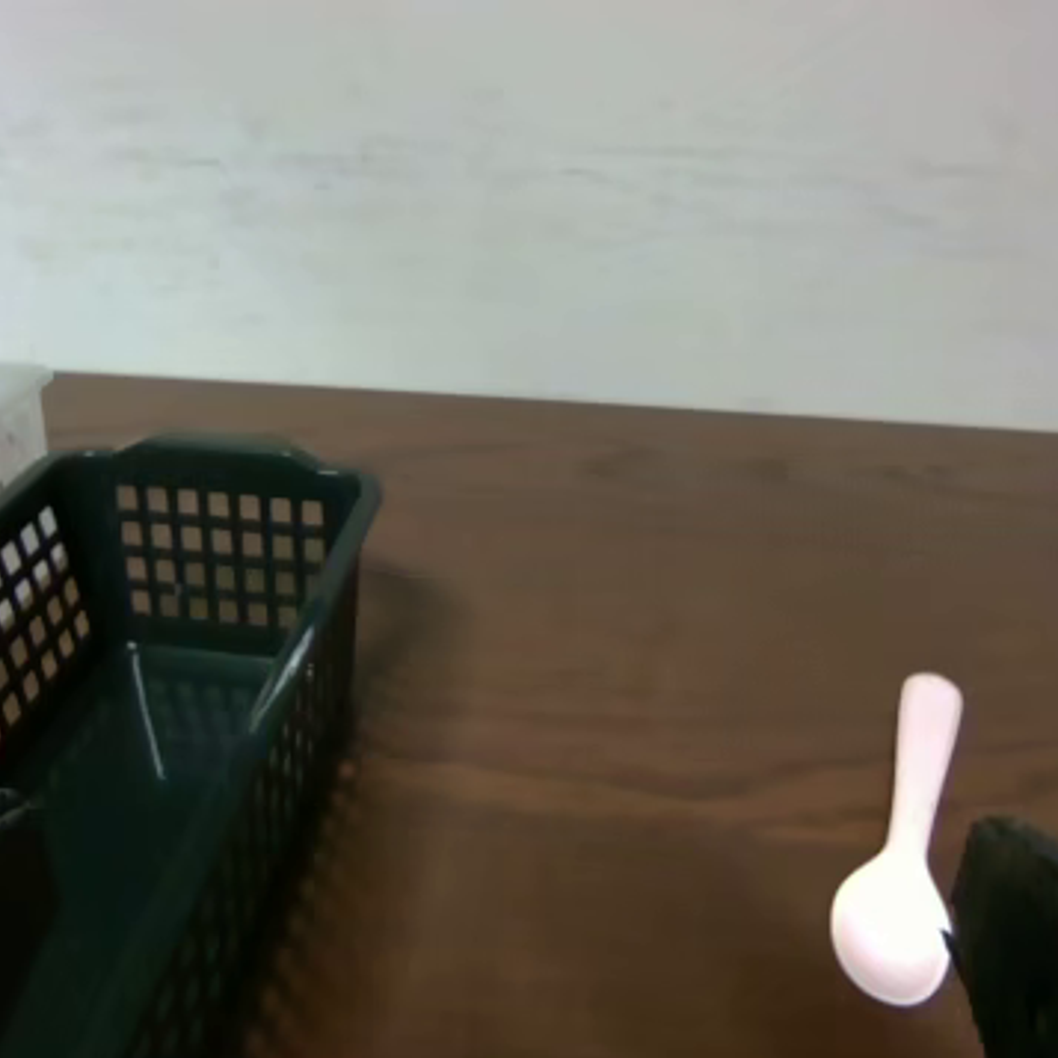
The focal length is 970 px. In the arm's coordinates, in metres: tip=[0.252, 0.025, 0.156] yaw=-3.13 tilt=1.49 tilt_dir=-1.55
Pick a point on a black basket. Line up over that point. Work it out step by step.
Black basket: at (99, 665)
Going straight down, the gripper lands: below the image
Error right in the image ≈ -0.160 m
Error up in the image ≈ 0.232 m
Image right, in the arm's axes = (cos(yaw), sin(yaw)) = (cos(-3.13), sin(-3.13)) = (-1.000, -0.012)
Image up, in the arm's axes = (-sin(yaw), cos(yaw)) = (0.012, -1.000)
Move = error right · image right + error up · image up = -0.160 · (-1.000, -0.012) + 0.232 · (0.012, -1.000) = (0.163, -0.230) m
New position = tip + move = (0.252, 0.025) + (0.163, -0.230) = (0.415, -0.205) m
Length of the move = √(0.163² + (-0.230)²) = 0.282 m
Lined up before the move (within 0.02 m)? 0.282 ≥ 0.02, so no
